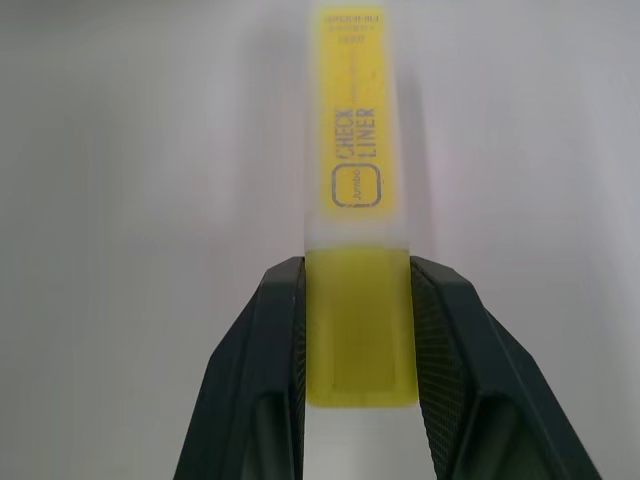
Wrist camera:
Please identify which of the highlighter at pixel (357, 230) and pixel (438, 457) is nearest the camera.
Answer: Pixel (438, 457) is closer.
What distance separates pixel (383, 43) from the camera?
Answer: Depth: 0.102 meters.
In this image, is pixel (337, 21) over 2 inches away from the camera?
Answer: Yes
